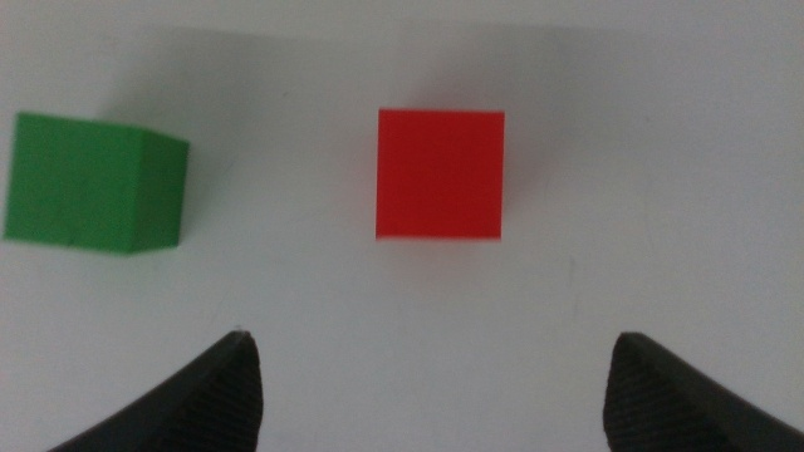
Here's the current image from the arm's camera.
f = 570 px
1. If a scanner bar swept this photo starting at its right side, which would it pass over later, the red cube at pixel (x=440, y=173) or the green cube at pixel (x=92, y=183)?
the green cube
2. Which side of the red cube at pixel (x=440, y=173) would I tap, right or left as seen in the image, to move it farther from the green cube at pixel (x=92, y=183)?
left
